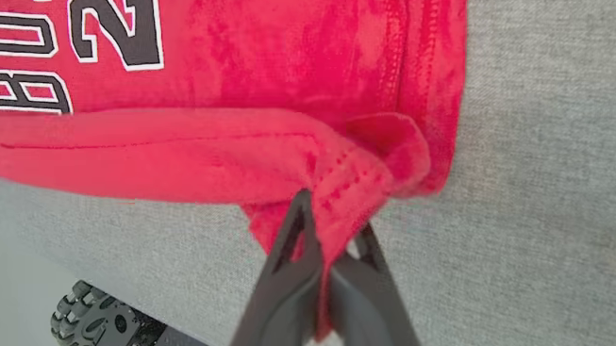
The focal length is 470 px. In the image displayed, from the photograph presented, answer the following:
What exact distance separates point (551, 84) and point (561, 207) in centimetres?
3.6

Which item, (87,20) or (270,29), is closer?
(270,29)

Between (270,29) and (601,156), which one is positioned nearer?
(601,156)

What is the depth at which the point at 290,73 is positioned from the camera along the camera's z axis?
172mm

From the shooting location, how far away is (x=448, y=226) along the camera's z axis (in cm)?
15.3

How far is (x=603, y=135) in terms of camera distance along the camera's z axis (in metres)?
0.128

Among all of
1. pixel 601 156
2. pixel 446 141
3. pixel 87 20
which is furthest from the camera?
pixel 87 20

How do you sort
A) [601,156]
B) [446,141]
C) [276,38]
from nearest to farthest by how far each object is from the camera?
[601,156], [446,141], [276,38]

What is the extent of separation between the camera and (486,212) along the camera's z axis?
146 millimetres

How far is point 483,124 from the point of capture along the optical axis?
144mm

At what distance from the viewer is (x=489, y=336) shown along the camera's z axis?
149 millimetres

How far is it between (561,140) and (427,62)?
0.153 feet

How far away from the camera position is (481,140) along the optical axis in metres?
0.144

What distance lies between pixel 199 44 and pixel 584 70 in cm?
13.9

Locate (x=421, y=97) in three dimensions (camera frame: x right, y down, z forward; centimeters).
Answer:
(3.7, -2.5, 15.2)

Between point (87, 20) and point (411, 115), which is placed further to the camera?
point (87, 20)

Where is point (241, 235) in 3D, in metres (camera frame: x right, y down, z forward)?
(-0.028, 0.026, 0.197)

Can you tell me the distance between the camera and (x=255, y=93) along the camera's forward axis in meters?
0.181

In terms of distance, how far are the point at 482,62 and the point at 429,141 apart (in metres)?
0.030

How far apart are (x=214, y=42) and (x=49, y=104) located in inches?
4.73

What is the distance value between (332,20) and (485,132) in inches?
2.56

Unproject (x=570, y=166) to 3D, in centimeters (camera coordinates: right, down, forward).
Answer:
(7.6, -0.2, 13.3)

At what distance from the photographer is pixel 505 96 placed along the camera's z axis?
14.0cm
